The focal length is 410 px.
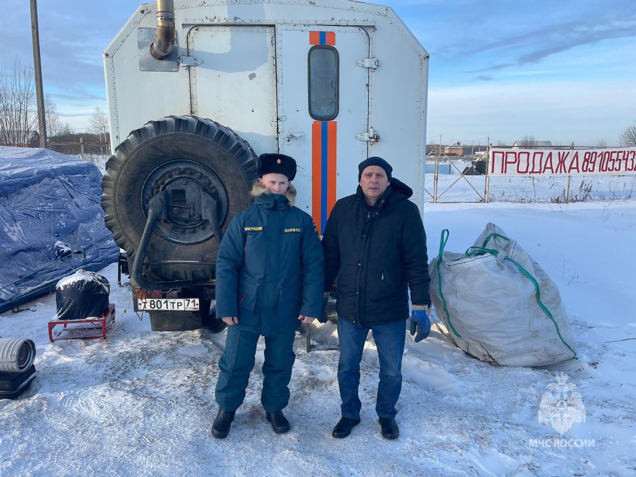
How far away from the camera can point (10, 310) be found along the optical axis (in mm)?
4926

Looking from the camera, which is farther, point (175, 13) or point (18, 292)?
point (18, 292)

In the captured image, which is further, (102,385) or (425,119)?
(425,119)

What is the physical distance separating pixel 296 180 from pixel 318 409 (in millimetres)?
2014

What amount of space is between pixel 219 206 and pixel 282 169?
89cm

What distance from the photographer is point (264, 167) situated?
2680 millimetres

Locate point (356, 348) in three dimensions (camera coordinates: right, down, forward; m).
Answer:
(0.26, 0.74, 2.79)

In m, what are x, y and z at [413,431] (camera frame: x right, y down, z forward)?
(0.64, 1.29, 2.77)

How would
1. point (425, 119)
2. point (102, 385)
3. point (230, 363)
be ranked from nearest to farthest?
point (230, 363) < point (102, 385) < point (425, 119)

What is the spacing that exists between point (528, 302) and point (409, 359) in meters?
1.10

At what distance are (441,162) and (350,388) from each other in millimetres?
41058

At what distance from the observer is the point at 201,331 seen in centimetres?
434

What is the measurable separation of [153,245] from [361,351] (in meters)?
1.81

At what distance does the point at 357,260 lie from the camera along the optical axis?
270 cm

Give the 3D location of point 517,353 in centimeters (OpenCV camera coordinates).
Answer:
(166, 96, 345)

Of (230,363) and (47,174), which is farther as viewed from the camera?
(47,174)

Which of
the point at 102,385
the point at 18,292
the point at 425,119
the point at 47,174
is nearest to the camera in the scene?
the point at 102,385

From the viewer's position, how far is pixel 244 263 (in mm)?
2666

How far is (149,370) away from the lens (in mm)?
3523

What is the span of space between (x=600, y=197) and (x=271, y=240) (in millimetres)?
15503

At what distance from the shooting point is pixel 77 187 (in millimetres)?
6980

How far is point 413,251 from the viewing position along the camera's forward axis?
2.63 meters

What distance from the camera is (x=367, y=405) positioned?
3068mm
